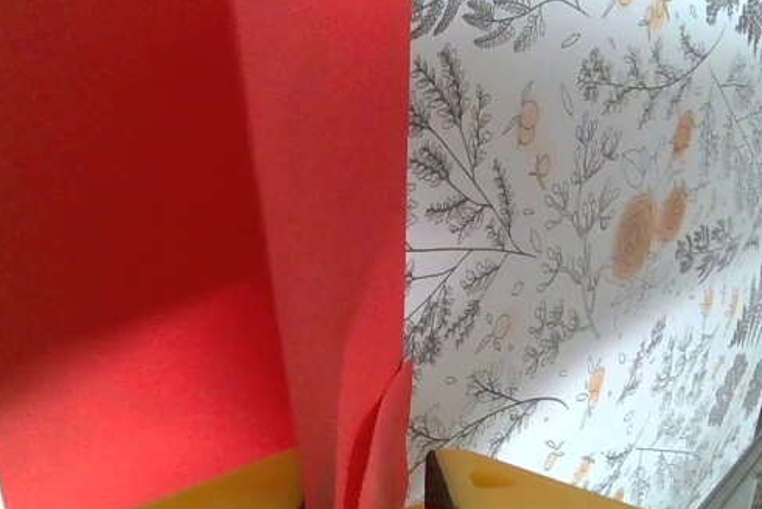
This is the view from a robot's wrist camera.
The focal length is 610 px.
Q1. Where does the sheet near 98,190 sit, left or right, with respect to the gripper? Tell me briefly.
A1. Left!

Q2. Would the jaws have to travel up or down in the wrist-cam image to be aimed directly at the sheet near 98,190? Tell me briefly.
A2. Go up.

